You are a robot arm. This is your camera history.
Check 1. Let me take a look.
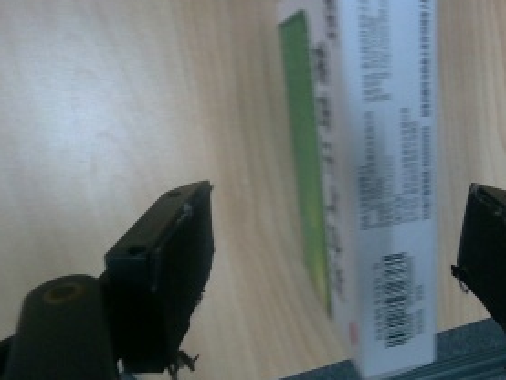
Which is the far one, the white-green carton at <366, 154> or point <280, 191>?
Looks like point <280, 191>.
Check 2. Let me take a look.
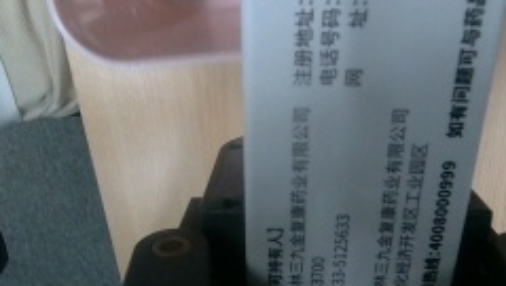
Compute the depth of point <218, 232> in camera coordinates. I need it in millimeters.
Roughly 78 mm from the viewpoint.
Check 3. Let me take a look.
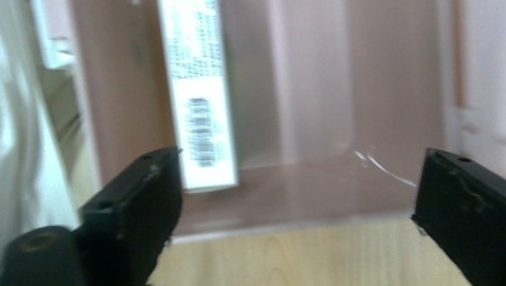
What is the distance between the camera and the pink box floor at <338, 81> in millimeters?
Roughly 251 mm.
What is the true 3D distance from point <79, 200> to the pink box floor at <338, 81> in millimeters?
Close to 266 mm.
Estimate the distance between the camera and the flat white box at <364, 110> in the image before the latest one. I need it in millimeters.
Looks like 61 mm.
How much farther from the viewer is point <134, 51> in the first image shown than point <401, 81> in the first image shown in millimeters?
77 mm.
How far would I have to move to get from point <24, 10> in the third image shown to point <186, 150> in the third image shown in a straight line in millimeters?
Looks like 220 mm.
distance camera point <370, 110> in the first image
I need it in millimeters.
Around 113 mm.
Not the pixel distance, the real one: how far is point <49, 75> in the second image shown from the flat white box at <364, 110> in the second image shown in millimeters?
Approximately 344 mm.
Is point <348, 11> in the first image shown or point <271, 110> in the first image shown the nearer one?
Point <348, 11> in the first image shown, it seems.
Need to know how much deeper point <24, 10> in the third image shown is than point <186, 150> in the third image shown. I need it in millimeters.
That's about 104 mm.
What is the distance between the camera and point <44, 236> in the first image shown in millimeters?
It's roughly 209 mm from the lens.
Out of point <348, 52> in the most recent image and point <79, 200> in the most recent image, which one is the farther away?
I'd go with point <79, 200> in the most recent image.
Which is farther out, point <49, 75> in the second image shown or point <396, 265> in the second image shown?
Point <49, 75> in the second image shown is the farther one.
